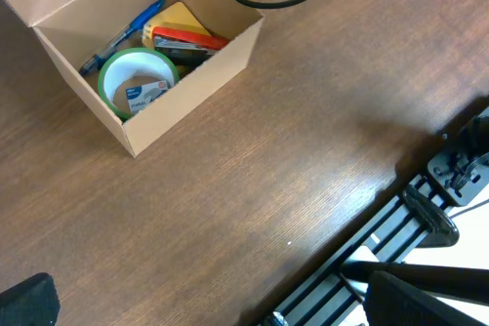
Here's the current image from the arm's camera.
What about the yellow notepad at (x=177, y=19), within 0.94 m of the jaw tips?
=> yes
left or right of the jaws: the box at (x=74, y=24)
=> left
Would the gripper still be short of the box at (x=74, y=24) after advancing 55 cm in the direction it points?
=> no
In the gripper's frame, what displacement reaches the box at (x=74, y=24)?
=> left 0.148 m / up 0.070 m / forward 0.298 m
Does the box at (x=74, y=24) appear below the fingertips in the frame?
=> no
